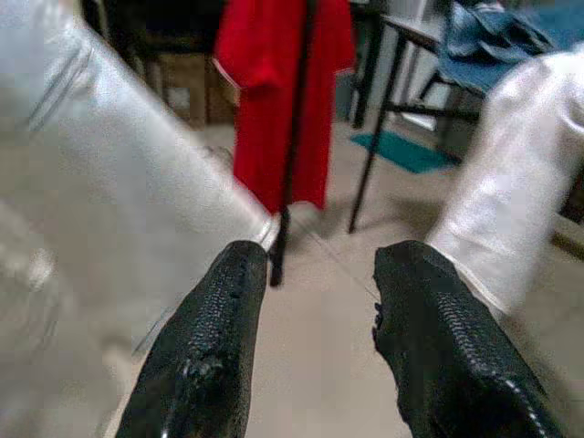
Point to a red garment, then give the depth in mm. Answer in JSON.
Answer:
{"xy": [278, 101], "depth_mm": 858}

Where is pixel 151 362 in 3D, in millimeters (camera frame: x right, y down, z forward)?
(-23, 24, 61)

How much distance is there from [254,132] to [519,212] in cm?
62.4

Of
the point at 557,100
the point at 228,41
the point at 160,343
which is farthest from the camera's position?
the point at 228,41

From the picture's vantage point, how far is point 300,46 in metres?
0.86

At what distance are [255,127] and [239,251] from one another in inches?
32.70

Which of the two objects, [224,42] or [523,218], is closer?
[523,218]

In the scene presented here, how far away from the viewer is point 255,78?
2.604 feet

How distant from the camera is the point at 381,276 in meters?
0.09

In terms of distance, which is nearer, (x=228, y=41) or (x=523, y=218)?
(x=523, y=218)

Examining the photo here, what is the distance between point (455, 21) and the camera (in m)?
0.58

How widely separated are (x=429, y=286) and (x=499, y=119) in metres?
0.44

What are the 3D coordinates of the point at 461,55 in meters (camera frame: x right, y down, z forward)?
(0.251, -0.238, 0.545)

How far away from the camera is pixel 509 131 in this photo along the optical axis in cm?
40.2

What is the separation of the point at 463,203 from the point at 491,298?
0.400ft

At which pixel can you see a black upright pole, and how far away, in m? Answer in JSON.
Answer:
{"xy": [292, 137], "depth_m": 0.931}

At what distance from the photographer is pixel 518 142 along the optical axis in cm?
39.0

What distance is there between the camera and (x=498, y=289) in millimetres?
445

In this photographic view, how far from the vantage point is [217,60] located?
76.4 cm
